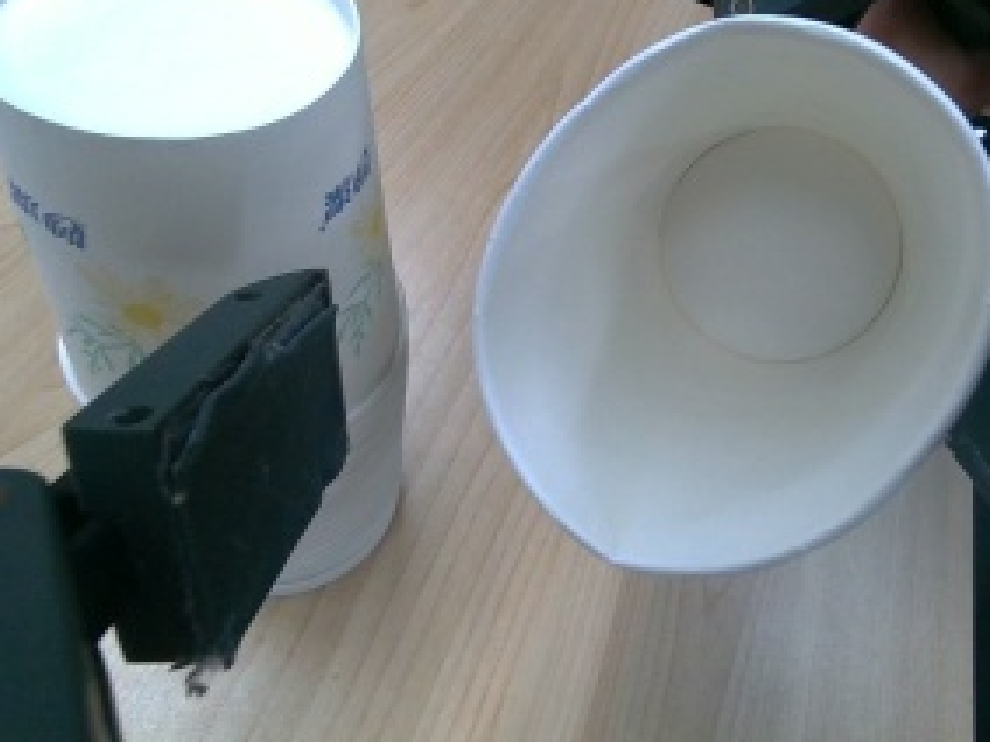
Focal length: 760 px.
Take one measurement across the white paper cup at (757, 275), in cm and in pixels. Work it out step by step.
Physical size ≈ 7.5 cm
Endpoints: (538, 495), (939, 94)
Apparent size = √((939 − 538)² + (495 − 94)²) = 567 px
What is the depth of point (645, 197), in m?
0.12
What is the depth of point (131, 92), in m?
0.10
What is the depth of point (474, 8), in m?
0.42
